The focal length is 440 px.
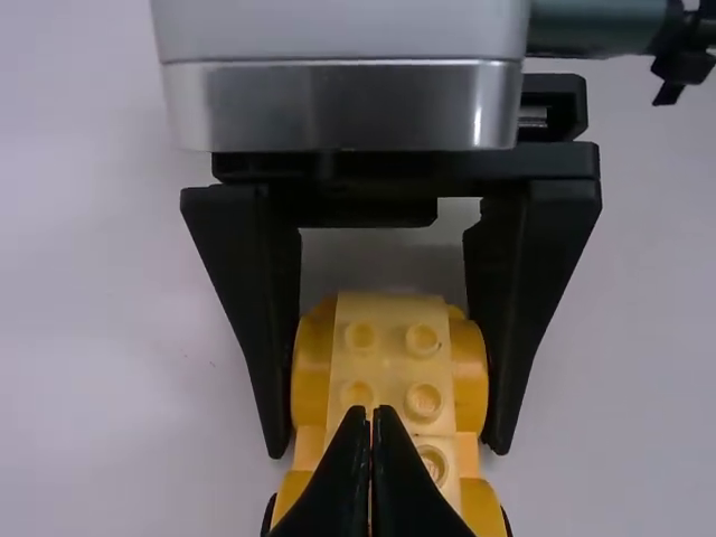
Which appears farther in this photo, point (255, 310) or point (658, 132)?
point (658, 132)

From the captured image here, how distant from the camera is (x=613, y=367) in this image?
0.15m

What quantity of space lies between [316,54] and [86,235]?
0.16 meters

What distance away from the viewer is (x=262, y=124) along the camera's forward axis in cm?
6.6

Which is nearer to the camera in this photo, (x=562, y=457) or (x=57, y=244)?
(x=562, y=457)

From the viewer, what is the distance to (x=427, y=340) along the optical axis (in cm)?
11.4

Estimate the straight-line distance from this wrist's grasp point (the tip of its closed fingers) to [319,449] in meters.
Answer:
0.03

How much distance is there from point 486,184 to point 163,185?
5.90 inches

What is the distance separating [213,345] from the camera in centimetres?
15.3

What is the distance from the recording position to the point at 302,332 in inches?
4.75

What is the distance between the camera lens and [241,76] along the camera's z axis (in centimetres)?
6.4

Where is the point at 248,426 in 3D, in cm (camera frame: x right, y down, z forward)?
(-3.8, 4.9, 13.9)

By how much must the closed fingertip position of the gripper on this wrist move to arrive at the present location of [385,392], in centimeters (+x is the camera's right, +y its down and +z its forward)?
(0.4, -0.5, 1.3)

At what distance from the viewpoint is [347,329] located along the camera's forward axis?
11.5cm

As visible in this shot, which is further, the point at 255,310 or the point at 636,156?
the point at 636,156

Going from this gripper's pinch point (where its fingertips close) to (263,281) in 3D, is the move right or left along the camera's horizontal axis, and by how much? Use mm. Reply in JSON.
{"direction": "left", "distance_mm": 26}

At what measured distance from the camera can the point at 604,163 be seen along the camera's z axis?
0.696 feet

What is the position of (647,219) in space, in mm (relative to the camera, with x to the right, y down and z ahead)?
(125, -24, 193)

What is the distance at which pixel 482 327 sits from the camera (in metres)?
0.13

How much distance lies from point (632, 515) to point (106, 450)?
16.0 cm

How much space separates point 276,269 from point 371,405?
0.139 feet

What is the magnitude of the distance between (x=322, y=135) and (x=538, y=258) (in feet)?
0.21

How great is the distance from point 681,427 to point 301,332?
0.423ft

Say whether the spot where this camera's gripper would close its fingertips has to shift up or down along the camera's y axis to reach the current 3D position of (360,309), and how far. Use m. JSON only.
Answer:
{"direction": "up", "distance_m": 0.025}

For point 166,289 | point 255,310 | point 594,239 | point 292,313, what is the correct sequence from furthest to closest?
point 594,239, point 166,289, point 292,313, point 255,310

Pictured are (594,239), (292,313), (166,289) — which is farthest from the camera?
(594,239)

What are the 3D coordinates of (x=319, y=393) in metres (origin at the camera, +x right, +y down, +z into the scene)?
(-0.013, 0.032, 0.115)
